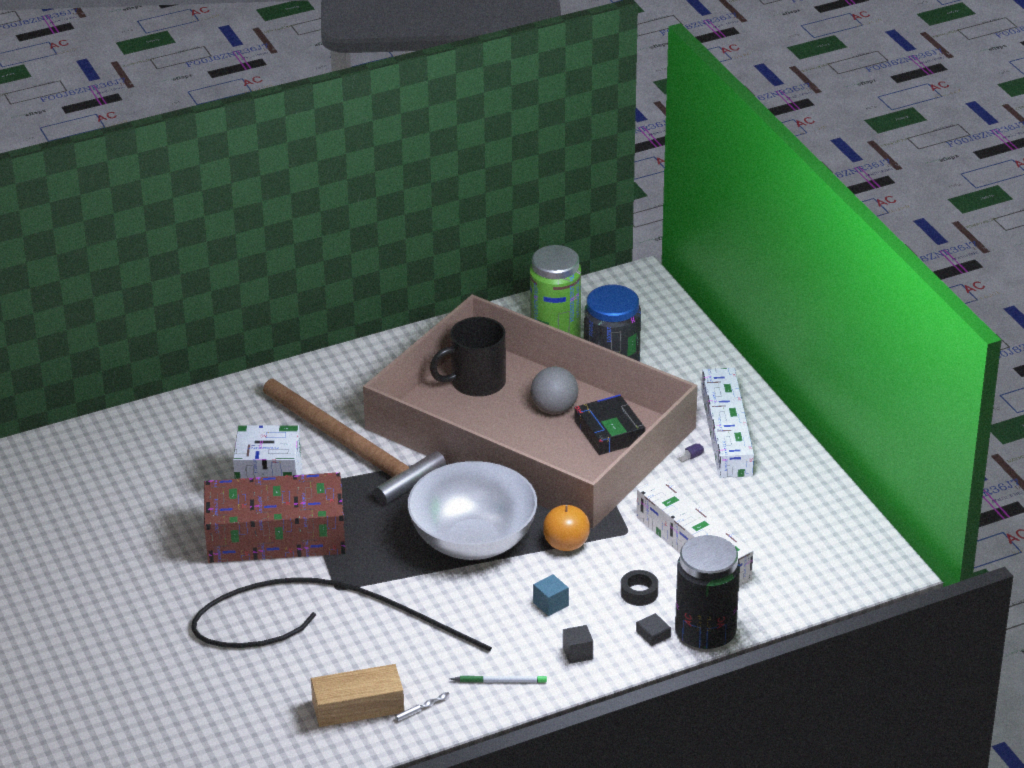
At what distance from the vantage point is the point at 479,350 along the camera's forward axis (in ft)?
12.94

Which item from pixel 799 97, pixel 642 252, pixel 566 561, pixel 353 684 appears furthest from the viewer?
pixel 799 97

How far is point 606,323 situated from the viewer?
12.976 feet

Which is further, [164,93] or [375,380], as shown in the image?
[164,93]

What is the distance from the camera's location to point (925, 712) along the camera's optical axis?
360.5 cm

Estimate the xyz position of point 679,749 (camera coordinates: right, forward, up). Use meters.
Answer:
(0.203, 3.434, -0.443)

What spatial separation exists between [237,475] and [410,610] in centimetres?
33.0

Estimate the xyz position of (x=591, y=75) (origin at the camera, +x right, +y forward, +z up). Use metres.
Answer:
(0.116, 4.143, 0.451)

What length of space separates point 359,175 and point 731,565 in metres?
0.91

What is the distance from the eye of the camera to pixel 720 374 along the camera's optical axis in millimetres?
3971

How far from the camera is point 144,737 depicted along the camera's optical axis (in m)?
3.47

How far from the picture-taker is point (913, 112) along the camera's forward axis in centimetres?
576.5

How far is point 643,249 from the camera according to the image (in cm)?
538.8

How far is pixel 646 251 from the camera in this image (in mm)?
5383

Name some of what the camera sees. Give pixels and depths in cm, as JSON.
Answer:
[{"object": "jar", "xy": [556, 288], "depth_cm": 399.4}, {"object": "box", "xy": [727, 423], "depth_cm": 388.4}]

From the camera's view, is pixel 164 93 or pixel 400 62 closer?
pixel 400 62

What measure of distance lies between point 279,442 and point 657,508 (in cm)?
51.6

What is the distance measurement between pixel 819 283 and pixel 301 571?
798 millimetres
